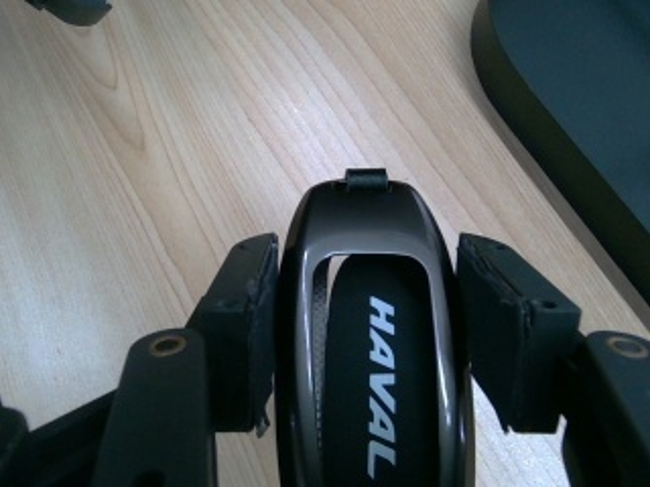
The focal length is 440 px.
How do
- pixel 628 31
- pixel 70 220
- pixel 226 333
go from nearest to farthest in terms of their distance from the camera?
1. pixel 226 333
2. pixel 70 220
3. pixel 628 31

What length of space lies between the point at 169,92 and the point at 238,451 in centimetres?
17.7

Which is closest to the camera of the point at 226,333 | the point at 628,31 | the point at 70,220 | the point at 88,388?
the point at 226,333

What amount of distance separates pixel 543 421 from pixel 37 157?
0.244 meters

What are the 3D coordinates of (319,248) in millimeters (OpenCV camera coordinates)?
(-1, 1, 93)

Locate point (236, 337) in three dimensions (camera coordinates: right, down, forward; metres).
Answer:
(-0.014, 0.015, 0.071)

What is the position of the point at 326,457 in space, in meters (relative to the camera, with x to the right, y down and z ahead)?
(0.000, 0.039, 0.080)

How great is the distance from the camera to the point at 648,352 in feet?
0.207

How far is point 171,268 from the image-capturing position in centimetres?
20.5

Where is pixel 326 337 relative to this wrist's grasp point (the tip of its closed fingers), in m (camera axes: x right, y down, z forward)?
(-0.010, 0.012, -0.025)

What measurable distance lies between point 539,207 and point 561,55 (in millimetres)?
89

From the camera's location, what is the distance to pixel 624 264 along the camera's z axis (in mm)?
198

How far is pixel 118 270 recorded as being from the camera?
0.205m

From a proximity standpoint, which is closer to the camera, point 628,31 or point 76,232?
point 76,232

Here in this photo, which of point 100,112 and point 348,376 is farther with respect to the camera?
point 100,112

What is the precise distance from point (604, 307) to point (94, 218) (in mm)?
240

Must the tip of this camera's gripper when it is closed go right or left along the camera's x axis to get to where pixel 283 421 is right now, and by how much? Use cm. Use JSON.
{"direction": "left", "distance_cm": 1.8}

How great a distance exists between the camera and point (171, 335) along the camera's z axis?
0.226ft

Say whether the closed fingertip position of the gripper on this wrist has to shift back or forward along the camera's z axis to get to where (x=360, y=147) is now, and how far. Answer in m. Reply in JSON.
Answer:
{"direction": "forward", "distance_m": 0.107}

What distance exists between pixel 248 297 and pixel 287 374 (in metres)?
0.020

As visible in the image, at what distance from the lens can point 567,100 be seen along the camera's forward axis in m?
0.224

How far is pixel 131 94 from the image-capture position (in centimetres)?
23.0

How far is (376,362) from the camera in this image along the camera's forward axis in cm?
8.5

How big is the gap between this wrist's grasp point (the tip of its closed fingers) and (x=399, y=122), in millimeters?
132

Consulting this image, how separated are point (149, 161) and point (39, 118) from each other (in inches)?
2.53

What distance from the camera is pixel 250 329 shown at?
7.2 cm

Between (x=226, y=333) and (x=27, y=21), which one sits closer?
(x=226, y=333)
